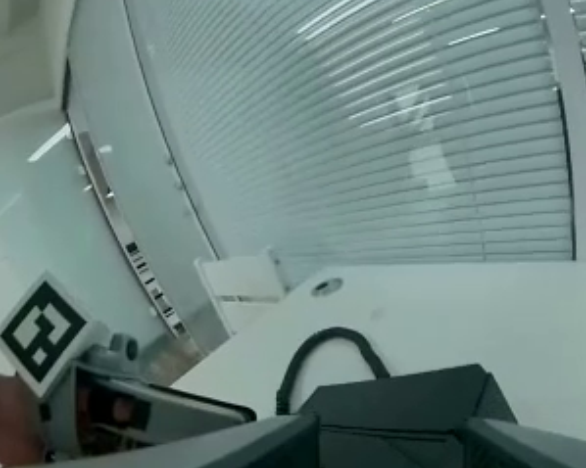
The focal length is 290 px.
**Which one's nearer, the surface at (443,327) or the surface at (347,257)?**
surface at (443,327)

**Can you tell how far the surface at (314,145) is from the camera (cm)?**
61.8

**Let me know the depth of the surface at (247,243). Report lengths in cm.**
96.4

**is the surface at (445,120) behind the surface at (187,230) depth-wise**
no

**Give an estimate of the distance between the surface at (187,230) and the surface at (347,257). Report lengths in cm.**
75.8

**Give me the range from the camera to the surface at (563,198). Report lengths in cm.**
30.7

